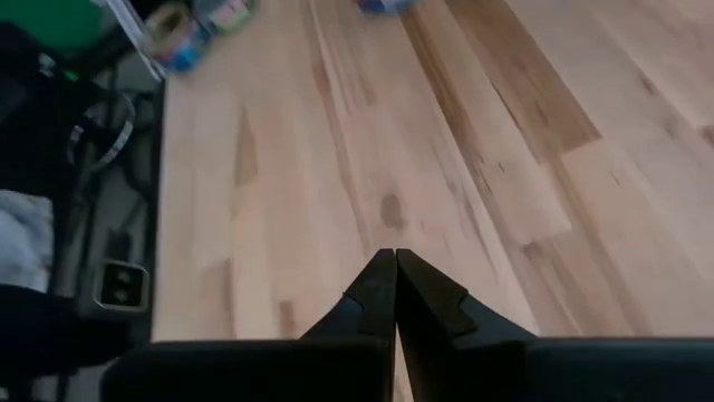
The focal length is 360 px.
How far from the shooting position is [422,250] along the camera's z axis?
0.850 feet

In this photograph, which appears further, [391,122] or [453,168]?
[391,122]

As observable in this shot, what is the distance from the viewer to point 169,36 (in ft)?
1.53

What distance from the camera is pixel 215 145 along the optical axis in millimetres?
398

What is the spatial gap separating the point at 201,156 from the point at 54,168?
2.05 meters

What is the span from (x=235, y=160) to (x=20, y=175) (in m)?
2.08

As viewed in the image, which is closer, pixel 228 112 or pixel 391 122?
pixel 391 122

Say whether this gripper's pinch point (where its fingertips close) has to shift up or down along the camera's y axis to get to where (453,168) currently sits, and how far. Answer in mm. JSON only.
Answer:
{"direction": "up", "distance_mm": 44}

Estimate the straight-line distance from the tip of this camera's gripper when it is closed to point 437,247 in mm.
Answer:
152

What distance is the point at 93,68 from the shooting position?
0.59 m

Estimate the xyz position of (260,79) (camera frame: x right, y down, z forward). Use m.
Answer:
(-0.119, -0.139, 0.413)

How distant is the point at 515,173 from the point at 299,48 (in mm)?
281

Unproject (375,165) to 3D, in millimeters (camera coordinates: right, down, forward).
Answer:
(9, -30, 303)

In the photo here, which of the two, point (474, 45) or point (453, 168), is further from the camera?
point (474, 45)

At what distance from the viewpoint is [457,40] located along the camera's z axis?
320mm

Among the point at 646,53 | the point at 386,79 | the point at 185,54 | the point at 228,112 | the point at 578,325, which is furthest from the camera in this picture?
the point at 185,54

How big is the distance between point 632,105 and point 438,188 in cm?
13.8

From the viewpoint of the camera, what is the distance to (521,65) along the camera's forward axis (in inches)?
11.22

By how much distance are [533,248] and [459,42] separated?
7.61 inches

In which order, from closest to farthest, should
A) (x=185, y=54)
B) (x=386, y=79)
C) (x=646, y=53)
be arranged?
(x=646, y=53) → (x=386, y=79) → (x=185, y=54)

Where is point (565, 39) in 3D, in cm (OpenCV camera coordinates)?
(15.6, -12.6, 27.8)

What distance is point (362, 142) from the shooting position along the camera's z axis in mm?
318

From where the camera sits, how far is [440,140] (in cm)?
28.8

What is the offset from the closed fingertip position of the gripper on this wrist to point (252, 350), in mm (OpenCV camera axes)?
(-21, -4, -74)

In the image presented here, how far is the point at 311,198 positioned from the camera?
0.32 m

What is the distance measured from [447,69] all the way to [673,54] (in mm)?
154

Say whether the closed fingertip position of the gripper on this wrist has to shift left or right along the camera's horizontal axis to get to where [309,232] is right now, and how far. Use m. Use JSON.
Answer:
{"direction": "left", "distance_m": 0.056}
